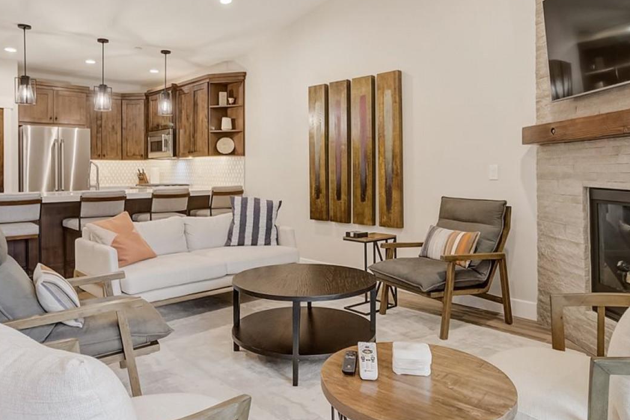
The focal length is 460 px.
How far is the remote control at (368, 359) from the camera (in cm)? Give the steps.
Edge pixels: (367, 341), (368, 380)
Physical span across the view ≈ 13.4 cm
Span in pixels = √((368 − 367)² + (380 − 341)²) = 39 px
Depth = focal length × physical span ÷ span in pixels = 460 × 13.4 ÷ 39 = 158.1 cm
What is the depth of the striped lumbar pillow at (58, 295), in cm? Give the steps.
Edge pixels: (38, 264), (82, 327)
Physical span across the view ≈ 36.4 cm
Span in pixels = √((82 − 38)² + (327 − 264)²) = 77 px
Depth = focal length × physical span ÷ span in pixels = 460 × 36.4 ÷ 77 = 217.5 cm
